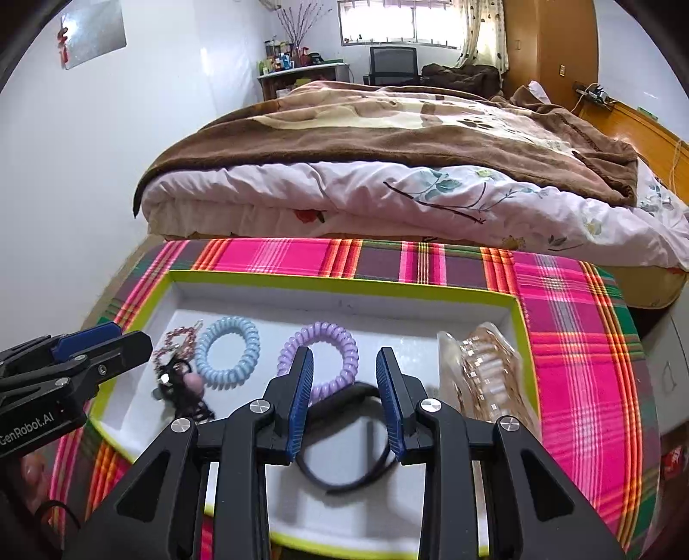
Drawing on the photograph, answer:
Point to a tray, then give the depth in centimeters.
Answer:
(344,287), 17.4 centimeters

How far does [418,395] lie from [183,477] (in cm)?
7.8

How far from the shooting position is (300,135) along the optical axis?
62.6cm

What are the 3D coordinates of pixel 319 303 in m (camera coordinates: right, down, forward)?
(-0.016, 0.010, 0.186)

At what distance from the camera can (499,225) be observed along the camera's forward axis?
0.412m

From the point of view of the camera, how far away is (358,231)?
19.89 inches

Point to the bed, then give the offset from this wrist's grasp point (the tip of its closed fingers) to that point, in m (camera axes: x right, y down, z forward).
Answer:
(388,189), offset (0.080, -0.213, 0.316)

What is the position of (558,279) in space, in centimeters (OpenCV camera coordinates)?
(20.7, -0.9, 19.2)

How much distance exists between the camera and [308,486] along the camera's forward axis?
0.378 ft

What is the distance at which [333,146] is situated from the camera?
526 millimetres

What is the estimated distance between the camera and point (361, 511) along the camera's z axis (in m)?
0.104

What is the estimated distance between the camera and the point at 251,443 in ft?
0.198

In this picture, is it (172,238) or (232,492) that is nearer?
(232,492)

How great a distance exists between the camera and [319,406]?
0.427 feet

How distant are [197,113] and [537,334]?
1960 mm

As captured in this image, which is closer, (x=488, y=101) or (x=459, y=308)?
(x=459, y=308)

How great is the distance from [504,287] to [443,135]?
0.590 meters

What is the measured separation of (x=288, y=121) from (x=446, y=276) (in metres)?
0.729

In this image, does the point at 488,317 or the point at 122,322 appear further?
the point at 122,322
